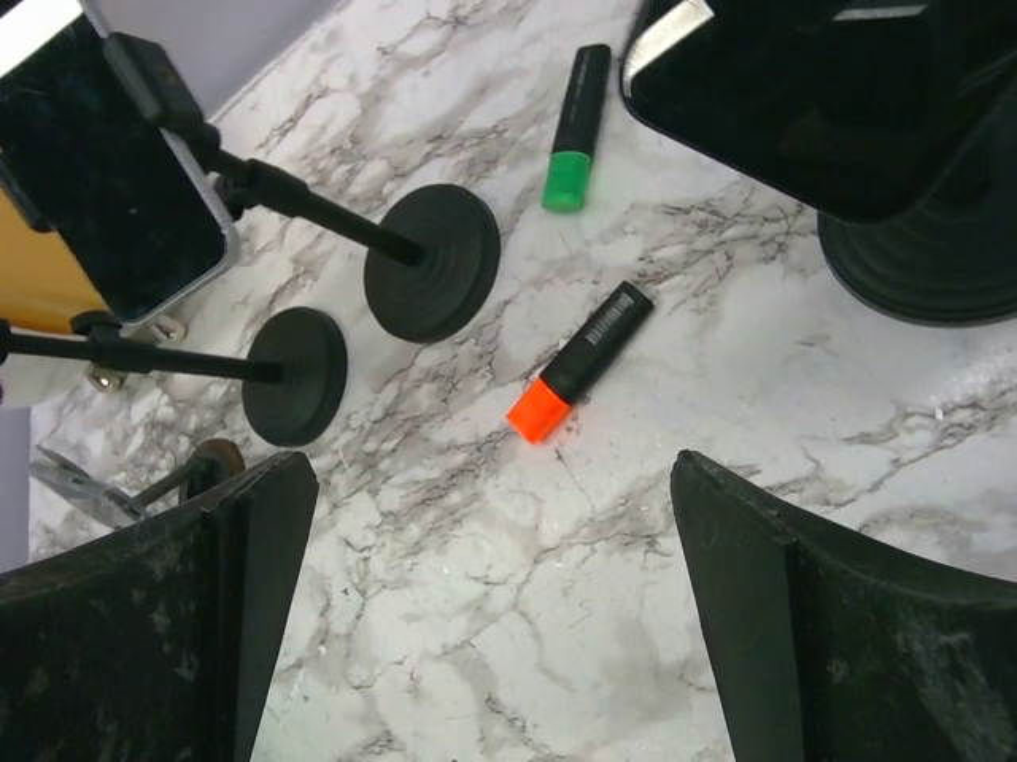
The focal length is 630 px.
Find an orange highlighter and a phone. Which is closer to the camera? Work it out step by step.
Orange highlighter: at (595, 348), depth ≈ 34.5 cm
Phone: at (92, 175), depth ≈ 24.8 cm
Depths: 24.8 < 34.5
Closer: phone
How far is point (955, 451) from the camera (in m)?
0.261
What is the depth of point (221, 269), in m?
0.251
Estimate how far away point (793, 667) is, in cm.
8.4
